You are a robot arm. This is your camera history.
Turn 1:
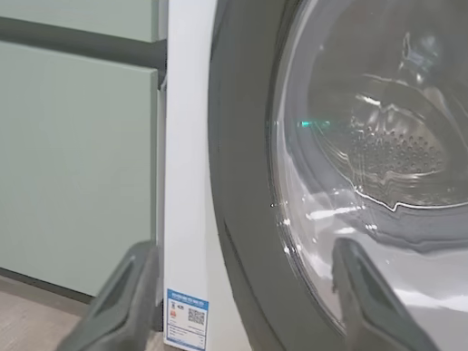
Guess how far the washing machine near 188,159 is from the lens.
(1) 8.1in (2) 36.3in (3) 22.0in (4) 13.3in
3

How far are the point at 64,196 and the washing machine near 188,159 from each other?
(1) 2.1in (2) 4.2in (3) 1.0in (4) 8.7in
4

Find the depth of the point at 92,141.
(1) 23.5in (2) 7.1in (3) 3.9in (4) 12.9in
1

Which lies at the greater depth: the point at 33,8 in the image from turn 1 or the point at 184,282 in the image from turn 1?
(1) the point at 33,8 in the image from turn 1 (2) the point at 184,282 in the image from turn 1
2

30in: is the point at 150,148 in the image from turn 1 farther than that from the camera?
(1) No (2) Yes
1

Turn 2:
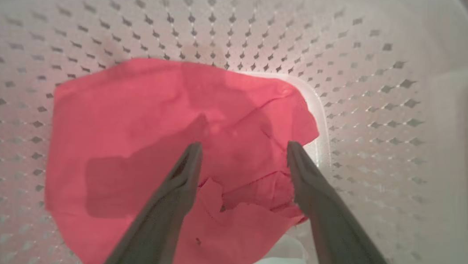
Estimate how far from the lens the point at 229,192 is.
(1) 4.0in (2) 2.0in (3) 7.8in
3

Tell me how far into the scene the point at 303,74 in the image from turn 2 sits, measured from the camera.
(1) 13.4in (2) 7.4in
2

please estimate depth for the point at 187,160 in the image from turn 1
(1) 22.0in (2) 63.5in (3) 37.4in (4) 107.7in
1

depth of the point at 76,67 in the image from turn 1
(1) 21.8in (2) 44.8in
1

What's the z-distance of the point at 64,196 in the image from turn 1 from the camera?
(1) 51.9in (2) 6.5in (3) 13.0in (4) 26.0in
4

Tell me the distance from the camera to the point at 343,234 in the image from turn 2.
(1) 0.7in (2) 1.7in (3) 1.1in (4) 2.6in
4

